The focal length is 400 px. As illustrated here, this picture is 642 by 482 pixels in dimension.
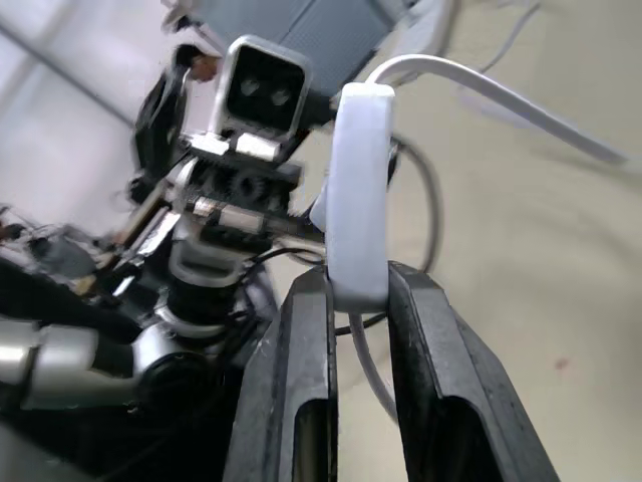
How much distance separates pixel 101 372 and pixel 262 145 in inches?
9.96

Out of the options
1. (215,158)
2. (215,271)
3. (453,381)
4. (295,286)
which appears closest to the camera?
(453,381)

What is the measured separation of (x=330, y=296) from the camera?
0.268 ft

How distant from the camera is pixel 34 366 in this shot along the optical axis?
1.045 feet

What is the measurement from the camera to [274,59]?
225mm

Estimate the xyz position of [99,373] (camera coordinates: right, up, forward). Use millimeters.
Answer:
(-186, -114, 337)

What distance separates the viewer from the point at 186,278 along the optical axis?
12.05 inches

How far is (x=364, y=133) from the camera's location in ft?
0.320

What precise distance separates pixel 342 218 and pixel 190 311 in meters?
0.264

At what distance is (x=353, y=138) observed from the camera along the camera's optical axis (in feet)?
0.318

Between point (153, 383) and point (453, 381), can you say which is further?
point (153, 383)

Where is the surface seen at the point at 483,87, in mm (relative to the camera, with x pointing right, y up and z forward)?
(63, 58, 149)

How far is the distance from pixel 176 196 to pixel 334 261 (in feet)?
0.458

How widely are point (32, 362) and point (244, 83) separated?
283mm

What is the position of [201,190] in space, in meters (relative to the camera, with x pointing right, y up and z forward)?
(-0.060, 0.026, 0.206)

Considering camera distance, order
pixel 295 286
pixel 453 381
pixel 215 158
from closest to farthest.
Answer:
pixel 453 381
pixel 295 286
pixel 215 158

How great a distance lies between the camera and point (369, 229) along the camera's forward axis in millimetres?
92

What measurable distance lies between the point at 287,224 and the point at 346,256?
0.125m

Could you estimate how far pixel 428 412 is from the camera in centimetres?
6.2

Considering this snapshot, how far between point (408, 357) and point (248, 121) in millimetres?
194

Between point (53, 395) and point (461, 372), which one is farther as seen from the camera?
point (53, 395)

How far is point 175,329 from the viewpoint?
1.089 feet

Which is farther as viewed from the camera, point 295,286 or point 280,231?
point 280,231
